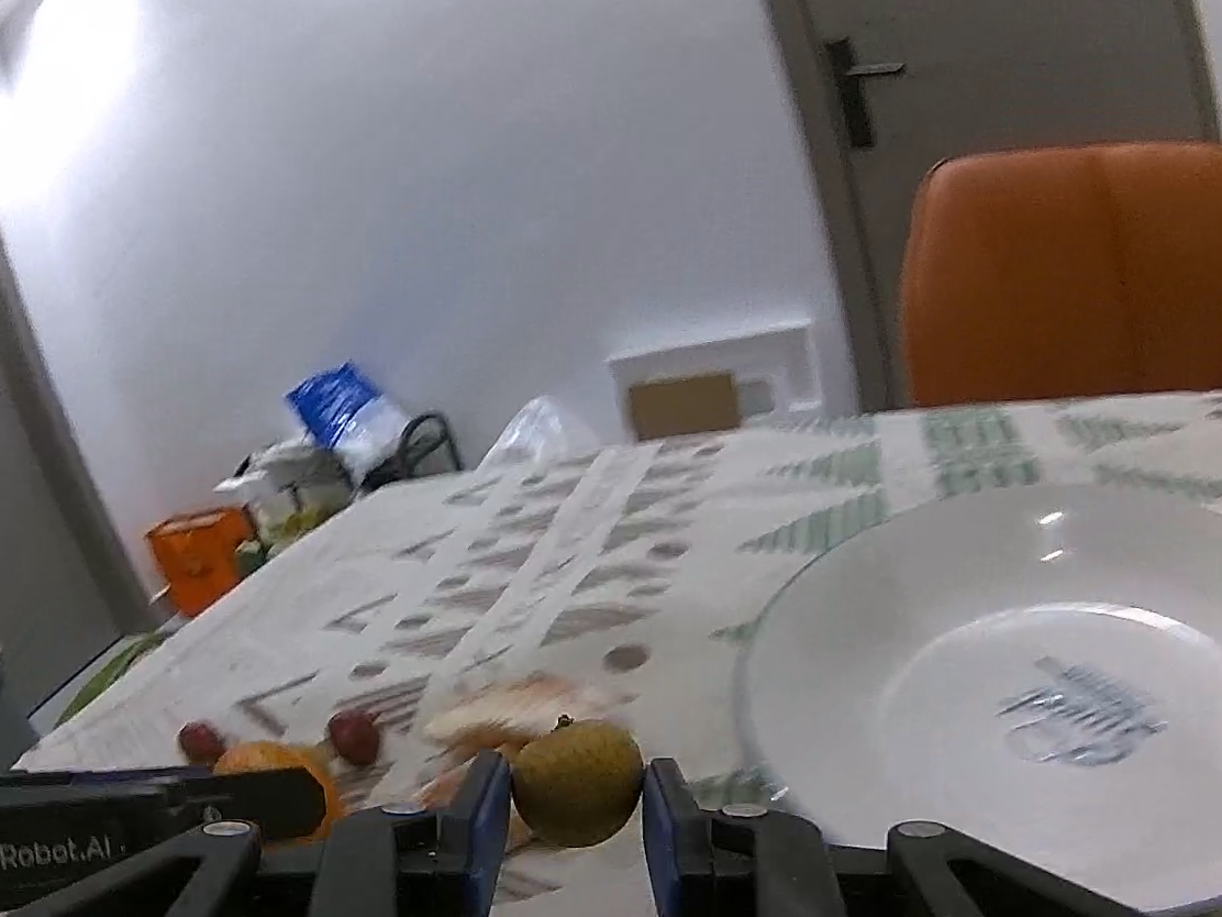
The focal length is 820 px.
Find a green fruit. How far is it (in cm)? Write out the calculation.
Position in the image: (579, 781)
Edges: (575, 846), (579, 721)
Span in the image = √((579 - 575)² + (846 - 721)²) = 125 px
Actual span ≈ 2.1 cm
Distance = focal length × actual span / span in the image = 820 × 2.1 / 125 = 13.8 cm
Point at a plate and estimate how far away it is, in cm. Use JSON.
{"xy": [1141, 692], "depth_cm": 22.0}
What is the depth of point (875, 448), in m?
0.454
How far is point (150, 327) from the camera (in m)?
2.275
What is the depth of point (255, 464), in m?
2.107
